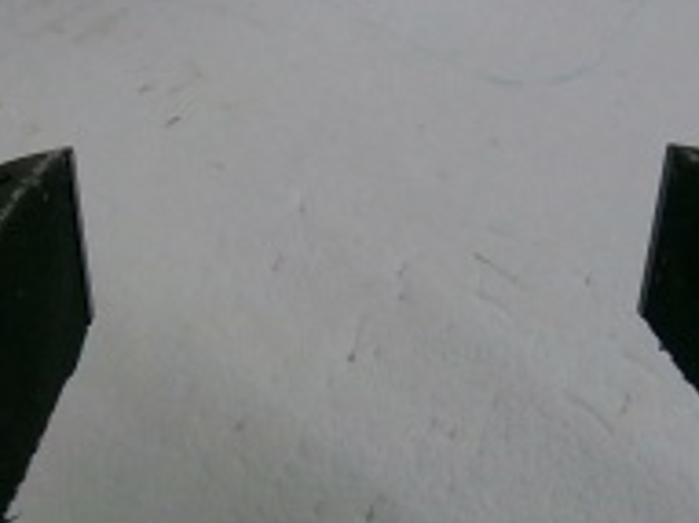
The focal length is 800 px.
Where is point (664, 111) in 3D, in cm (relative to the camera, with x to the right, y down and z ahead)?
(9.2, -4.4, 23.7)

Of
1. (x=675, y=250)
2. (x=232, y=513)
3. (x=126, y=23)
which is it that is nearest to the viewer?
(x=675, y=250)

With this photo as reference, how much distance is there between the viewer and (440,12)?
252 mm

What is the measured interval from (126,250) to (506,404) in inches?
3.38

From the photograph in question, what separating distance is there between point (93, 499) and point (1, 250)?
6.8 cm

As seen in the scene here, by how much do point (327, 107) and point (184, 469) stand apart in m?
0.109

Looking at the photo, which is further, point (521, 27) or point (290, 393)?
point (521, 27)

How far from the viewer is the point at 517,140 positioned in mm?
217

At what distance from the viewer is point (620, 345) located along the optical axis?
177 millimetres

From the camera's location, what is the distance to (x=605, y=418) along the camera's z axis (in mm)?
164

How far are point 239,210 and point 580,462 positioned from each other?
0.090m

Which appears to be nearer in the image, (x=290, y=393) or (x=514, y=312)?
(x=290, y=393)

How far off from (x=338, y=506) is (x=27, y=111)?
12.3 centimetres

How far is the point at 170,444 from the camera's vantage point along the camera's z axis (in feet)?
0.472

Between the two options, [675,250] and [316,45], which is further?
[316,45]

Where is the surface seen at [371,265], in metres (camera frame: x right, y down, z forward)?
(0.005, 0.001, 0.180)

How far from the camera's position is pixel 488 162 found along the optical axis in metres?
0.209

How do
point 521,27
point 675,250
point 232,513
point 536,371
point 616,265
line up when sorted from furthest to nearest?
1. point 521,27
2. point 616,265
3. point 536,371
4. point 232,513
5. point 675,250

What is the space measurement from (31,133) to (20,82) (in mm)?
20

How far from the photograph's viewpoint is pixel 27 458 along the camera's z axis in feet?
0.288

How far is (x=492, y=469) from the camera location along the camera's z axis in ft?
0.499

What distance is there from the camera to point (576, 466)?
156 millimetres

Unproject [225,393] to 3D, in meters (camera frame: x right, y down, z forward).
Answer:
(-0.024, 0.025, 0.153)
